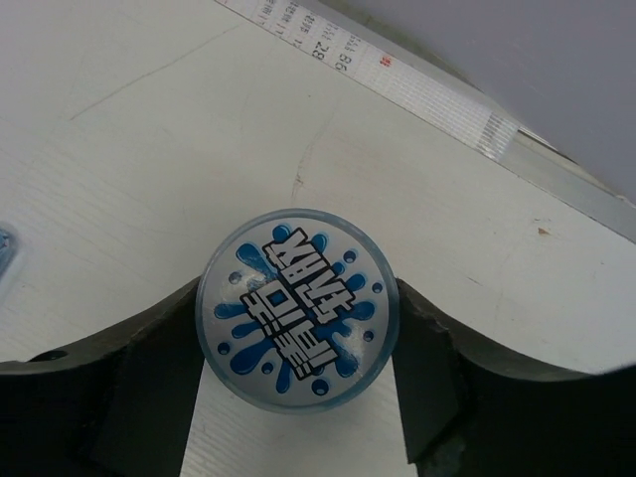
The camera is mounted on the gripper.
Does a 0.029 m opening suffice to grasp the blue-splash jar across its width?
Nope.

If I'm looking through this camera, how far away is the blue-splash jar in m? Tell me briefly.
The camera depth at the blue-splash jar is 0.119 m.

